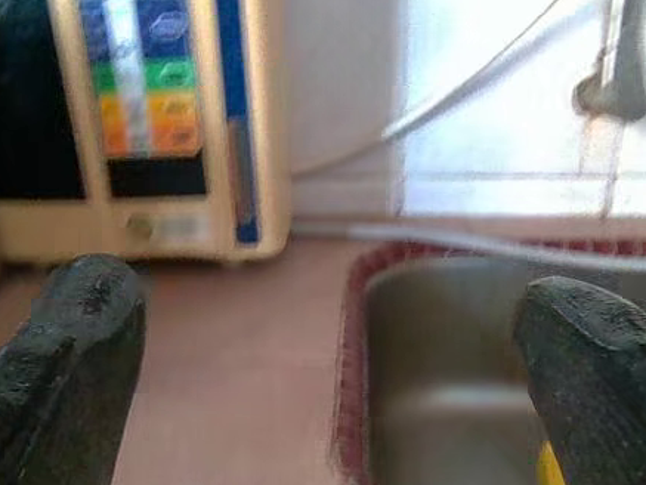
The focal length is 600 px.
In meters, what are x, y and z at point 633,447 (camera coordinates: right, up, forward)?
(0.037, -0.024, 0.071)

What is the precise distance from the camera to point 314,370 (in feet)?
1.073

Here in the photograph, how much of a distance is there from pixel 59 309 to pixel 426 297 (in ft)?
1.423

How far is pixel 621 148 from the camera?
545mm

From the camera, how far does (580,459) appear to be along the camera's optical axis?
0.269 feet

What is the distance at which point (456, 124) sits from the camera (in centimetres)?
54.5

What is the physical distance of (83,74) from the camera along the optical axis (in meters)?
0.381

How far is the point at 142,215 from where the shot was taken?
1.346 ft

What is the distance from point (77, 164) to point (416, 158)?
29.6 centimetres

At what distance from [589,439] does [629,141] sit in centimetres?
53.1

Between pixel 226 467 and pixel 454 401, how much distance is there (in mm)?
290

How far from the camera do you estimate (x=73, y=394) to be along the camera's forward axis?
0.220 feet

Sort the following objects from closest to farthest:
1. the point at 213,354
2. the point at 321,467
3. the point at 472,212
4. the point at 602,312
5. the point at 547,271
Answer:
1. the point at 602,312
2. the point at 321,467
3. the point at 213,354
4. the point at 547,271
5. the point at 472,212

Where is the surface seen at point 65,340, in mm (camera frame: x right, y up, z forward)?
(-31, -12, 71)

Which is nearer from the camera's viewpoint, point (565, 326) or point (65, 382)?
point (65, 382)

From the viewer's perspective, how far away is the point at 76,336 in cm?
7.2

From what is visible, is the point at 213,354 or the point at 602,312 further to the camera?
the point at 213,354

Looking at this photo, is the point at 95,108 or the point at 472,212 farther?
the point at 472,212

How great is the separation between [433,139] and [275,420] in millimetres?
341

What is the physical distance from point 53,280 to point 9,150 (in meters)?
0.363

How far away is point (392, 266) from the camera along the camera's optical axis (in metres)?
0.483

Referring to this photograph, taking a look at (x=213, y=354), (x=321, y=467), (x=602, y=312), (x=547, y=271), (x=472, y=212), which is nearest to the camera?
(x=602, y=312)

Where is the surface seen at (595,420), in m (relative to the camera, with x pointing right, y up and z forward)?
(0.036, -0.023, 0.079)
